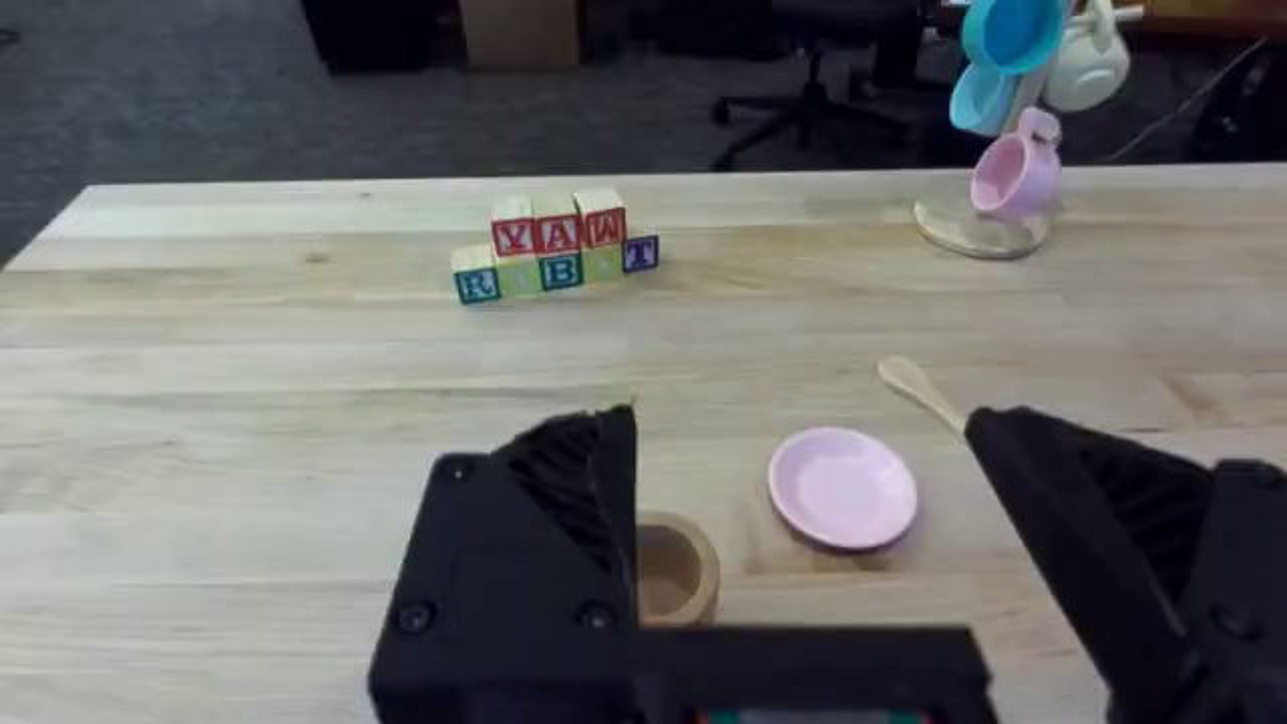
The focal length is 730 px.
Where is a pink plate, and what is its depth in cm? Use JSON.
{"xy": [841, 485], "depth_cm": 40.3}
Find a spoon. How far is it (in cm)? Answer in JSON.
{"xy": [905, 379], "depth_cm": 46.4}
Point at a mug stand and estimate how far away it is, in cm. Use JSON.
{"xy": [986, 238], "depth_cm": 56.4}
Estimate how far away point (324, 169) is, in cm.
245.4
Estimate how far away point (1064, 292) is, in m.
0.530
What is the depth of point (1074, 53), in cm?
49.2
